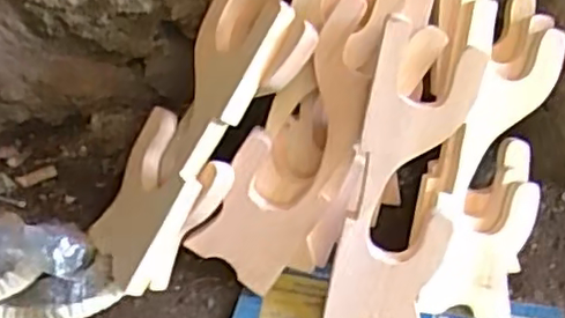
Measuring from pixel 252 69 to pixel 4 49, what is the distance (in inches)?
8.17

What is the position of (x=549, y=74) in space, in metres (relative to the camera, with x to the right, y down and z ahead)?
(0.184, -0.058, 0.490)

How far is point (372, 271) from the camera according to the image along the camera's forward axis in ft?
1.63

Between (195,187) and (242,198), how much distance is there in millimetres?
32

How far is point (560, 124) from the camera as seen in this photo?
53.3 centimetres

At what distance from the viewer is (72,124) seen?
593mm

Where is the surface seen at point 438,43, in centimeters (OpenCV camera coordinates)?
(10.0, -7.4, 45.6)

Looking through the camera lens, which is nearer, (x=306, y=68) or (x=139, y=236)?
(x=306, y=68)

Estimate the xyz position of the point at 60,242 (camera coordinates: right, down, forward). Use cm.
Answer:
(-15.5, 5.8, 50.9)

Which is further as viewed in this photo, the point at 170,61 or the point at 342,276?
the point at 170,61

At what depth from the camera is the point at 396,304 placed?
0.51m

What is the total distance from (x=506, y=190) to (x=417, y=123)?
118 mm

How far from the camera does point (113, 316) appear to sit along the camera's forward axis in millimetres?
520

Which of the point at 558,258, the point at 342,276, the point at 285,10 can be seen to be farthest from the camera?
the point at 558,258

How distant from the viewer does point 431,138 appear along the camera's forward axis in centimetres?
45.3

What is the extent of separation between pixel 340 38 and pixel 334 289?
0.579ft

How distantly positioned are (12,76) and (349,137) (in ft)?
0.88

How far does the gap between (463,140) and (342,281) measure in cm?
13.1

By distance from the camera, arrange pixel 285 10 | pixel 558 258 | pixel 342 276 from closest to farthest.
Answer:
pixel 285 10 < pixel 342 276 < pixel 558 258

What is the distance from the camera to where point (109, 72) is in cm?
57.3

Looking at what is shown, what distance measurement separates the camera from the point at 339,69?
1.536 ft

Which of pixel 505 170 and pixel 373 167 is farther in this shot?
pixel 505 170

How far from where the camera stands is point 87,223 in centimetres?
55.1
